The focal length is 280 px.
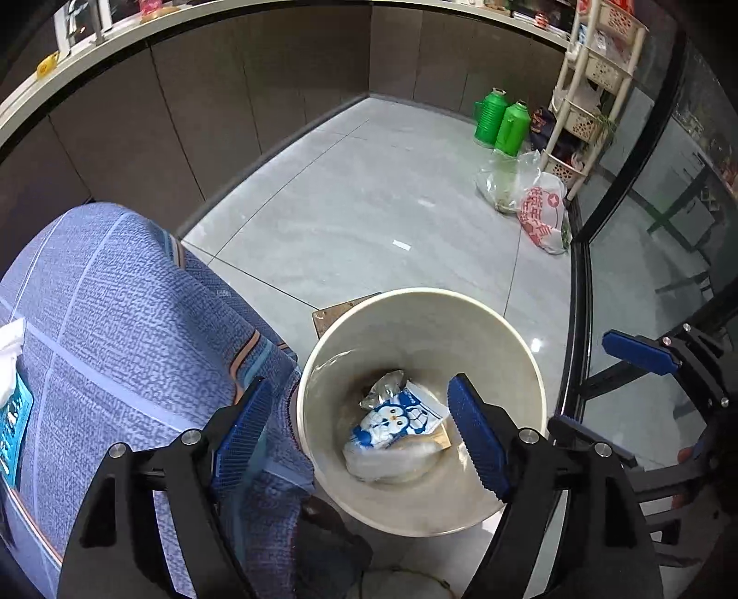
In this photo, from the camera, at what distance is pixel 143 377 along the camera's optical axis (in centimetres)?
9.8

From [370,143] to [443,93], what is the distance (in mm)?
703

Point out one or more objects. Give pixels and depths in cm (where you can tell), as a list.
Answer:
- grey tiled floor (369, 208): 96.0 cm
- crumpled clear plastic bag (392, 461)
- round cream plastic bin (517, 350): 20.8 cm
- cream shelf rack (595, 69)

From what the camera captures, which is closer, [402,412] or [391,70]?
[402,412]

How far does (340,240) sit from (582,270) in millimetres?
912

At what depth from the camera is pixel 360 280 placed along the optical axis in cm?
81.3

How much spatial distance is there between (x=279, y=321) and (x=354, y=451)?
0.525 m

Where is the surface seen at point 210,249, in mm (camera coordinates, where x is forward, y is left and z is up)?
(864, 524, 209)

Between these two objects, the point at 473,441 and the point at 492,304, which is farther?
the point at 492,304

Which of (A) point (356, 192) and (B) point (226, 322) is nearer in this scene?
(B) point (226, 322)

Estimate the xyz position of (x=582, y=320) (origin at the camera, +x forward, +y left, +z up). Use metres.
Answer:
(0.739, -0.738, -0.035)

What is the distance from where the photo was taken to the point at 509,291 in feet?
2.660

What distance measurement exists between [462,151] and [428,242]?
0.714 m

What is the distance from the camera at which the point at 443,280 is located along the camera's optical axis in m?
0.821

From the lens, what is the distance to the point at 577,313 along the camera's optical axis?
2.488 feet

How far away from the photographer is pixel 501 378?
0.770ft

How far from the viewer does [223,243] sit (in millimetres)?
877

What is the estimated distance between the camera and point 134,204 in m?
0.631
